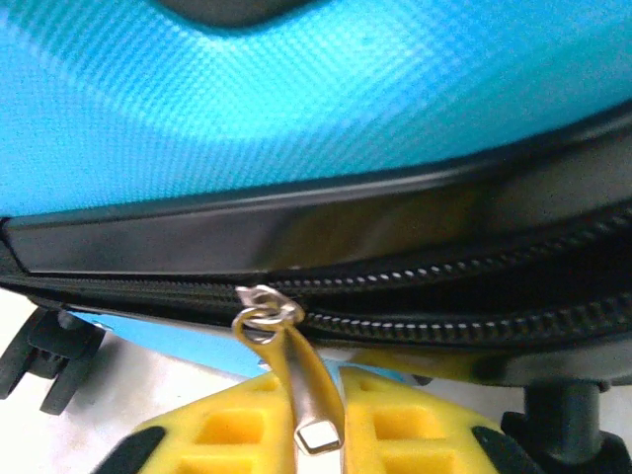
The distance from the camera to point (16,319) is 34.9 cm.
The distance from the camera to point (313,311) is 7.4 cm.
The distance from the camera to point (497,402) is 15.1 cm.
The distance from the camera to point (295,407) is 7.2 cm.
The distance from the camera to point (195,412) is 7.0 cm.
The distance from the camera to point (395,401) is 7.3 cm.
